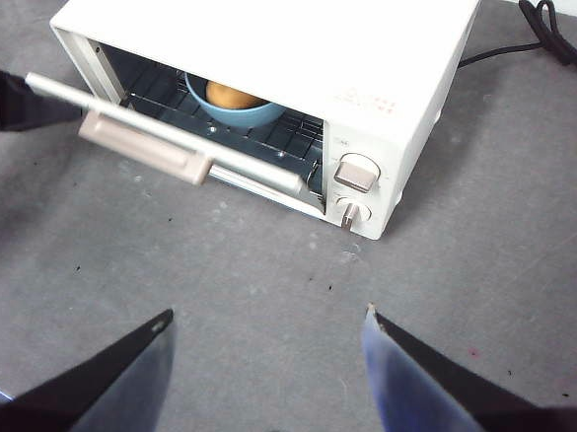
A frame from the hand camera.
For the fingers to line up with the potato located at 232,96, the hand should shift three centimetres left.
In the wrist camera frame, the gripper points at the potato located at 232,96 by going up.
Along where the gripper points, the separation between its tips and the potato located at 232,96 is thirty-one centimetres.
